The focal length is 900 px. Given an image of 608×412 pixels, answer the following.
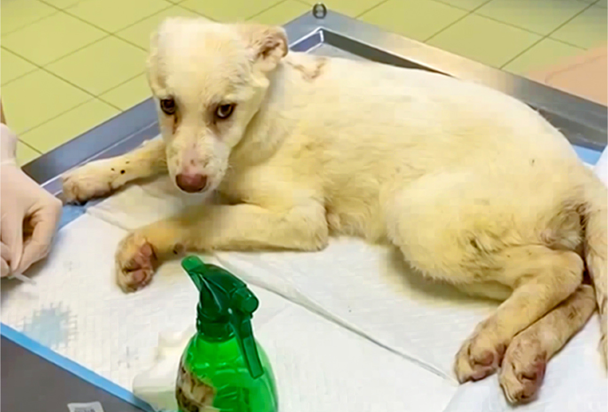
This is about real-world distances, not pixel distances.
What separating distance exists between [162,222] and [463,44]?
1.37m

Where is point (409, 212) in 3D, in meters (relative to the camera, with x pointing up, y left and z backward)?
(-0.01, -0.13, -1.12)

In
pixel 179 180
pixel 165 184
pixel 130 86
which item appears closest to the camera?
pixel 179 180

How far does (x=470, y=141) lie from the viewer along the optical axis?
3.76 ft

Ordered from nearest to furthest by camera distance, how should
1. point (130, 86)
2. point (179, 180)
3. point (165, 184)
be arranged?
point (179, 180) → point (165, 184) → point (130, 86)

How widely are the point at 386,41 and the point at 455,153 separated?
1.71 ft

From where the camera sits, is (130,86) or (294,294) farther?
(130,86)

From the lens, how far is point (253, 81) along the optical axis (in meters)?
1.12

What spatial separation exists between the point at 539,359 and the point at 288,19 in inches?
64.9

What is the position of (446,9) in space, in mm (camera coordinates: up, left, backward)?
(553, -403, -2533)

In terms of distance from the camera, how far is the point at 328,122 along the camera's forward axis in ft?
3.93

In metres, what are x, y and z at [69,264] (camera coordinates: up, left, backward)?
(-0.08, 0.31, -1.19)

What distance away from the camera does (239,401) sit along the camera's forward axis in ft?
2.97

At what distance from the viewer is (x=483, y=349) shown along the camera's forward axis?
3.32 ft

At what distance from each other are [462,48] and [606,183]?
1173mm

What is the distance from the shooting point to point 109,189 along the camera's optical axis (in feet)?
4.30

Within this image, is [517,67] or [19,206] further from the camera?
[517,67]

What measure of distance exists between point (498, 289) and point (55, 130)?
4.05ft

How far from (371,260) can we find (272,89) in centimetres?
26

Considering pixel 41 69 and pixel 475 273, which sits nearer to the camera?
pixel 475 273

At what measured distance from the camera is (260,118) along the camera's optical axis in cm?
118

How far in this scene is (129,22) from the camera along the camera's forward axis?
2.48 m

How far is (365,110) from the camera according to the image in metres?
1.19
